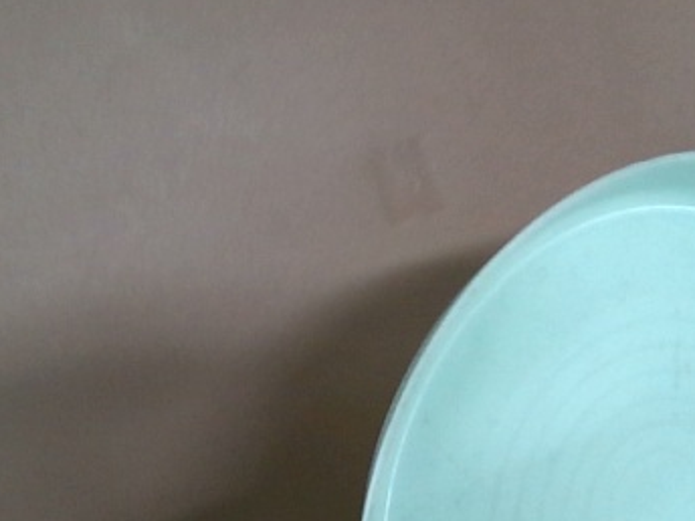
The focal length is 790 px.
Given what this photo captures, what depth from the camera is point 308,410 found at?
27.8 cm

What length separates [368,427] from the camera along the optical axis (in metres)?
0.284

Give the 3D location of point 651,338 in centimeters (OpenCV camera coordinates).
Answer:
(7.7, 2.0, 19.1)

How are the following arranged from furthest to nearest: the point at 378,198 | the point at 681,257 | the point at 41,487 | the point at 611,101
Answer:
the point at 611,101, the point at 378,198, the point at 41,487, the point at 681,257

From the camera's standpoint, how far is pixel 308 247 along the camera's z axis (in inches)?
10.91

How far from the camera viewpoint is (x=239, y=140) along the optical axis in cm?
27.1

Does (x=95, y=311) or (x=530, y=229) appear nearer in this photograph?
(x=530, y=229)

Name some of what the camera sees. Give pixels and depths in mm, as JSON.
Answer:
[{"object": "plate", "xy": [665, 459], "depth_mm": 196}]

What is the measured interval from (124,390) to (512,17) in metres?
0.194

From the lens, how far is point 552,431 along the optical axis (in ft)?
0.608

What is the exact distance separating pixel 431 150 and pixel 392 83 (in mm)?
27

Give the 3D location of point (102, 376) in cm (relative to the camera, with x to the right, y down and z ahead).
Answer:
(-8.0, 3.8, 26.0)

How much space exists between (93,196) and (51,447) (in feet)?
0.268

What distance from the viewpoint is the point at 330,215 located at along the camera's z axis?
27.9cm

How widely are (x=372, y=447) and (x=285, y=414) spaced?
0.035 m

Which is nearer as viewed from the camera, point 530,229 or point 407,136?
point 530,229

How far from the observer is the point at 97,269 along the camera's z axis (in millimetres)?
259

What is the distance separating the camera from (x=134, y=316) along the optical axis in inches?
10.32
